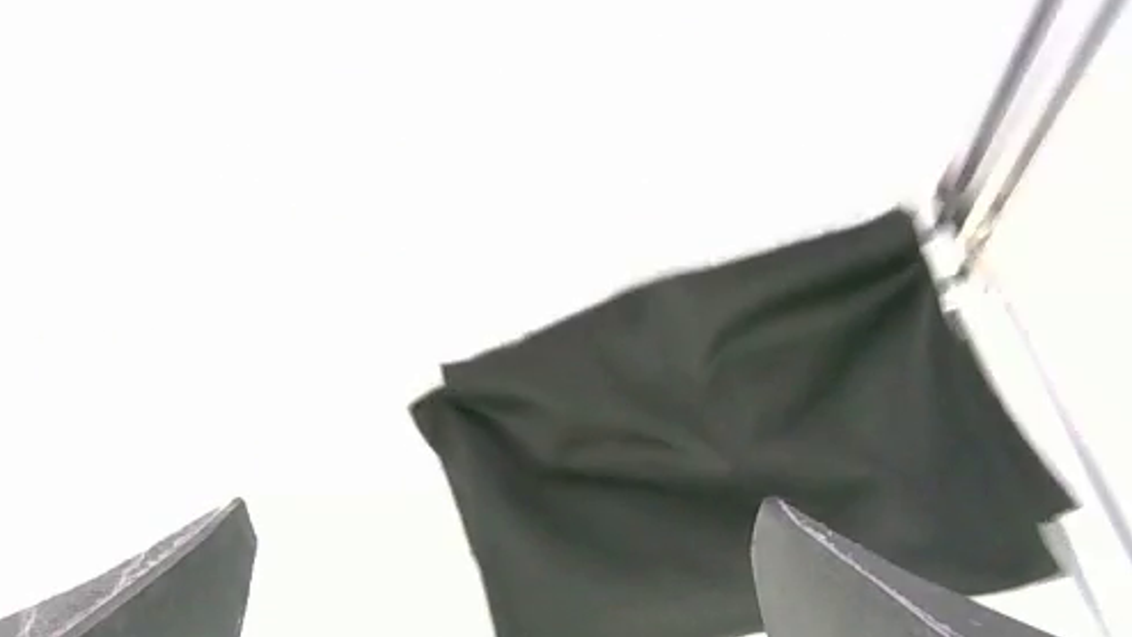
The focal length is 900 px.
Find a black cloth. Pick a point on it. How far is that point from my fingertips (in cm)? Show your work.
Where the fingertips would meet: at (499, 530), depth: about 14.9 cm
Black cloth: at (615, 447), depth: about 42.2 cm
Ahead = object depth - fingertip depth = 42.2 - 14.9 = 27.3 cm
Right of the fingertips: about 5.1 cm
Down from the fingertips: about -0.1 cm
Total distance = sqrt(ahead^2 + right^2 + down^2) = sqrt(27.3^2 + 5.1^2 + (-0.1)^2) = 27.8 cm
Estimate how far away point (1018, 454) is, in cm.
39.5
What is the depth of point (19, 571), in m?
0.473
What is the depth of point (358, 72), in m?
0.305
